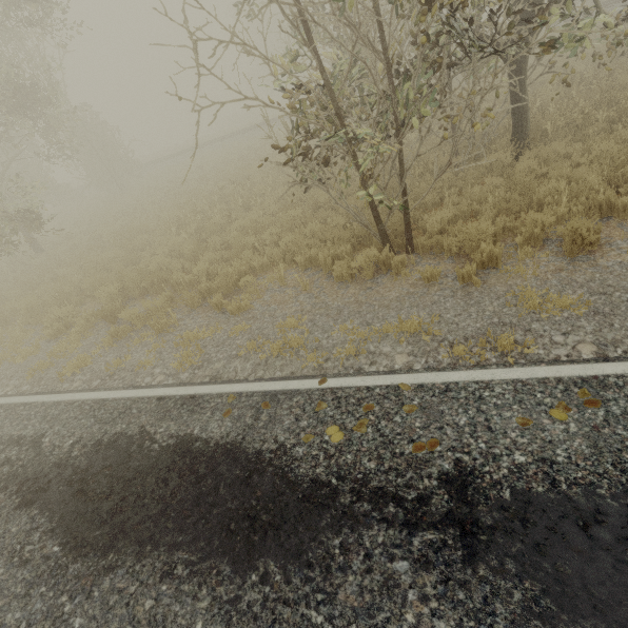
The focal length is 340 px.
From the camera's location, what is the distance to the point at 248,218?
10.1 metres

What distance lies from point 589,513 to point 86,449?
5.57 m

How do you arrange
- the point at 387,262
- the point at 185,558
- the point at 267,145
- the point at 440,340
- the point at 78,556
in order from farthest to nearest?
the point at 267,145, the point at 387,262, the point at 440,340, the point at 78,556, the point at 185,558

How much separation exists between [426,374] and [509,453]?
3.94 ft

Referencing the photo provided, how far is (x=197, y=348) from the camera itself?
19.9 ft

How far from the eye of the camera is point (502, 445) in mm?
3106

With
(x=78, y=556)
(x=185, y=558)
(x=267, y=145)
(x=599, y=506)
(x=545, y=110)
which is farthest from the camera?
(x=267, y=145)

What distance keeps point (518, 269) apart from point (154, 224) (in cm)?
1363

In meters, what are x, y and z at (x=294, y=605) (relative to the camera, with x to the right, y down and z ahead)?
(-0.15, 2.22, 2.54)

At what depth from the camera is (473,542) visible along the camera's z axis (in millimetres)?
2572

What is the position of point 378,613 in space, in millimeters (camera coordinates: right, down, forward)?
(452, 2117, 2376)

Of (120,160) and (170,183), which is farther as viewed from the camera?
(120,160)

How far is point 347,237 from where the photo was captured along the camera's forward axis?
7.30 metres

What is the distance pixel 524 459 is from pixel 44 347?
9841mm

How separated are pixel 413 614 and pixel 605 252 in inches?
212

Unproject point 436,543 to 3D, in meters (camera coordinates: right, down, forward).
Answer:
(0.95, 1.78, 2.63)

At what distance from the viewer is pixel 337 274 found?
646cm

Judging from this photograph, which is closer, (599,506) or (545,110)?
(599,506)

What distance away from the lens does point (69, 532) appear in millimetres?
3569

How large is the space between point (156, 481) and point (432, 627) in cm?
304

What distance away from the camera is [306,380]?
4498mm

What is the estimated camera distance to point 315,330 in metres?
5.54
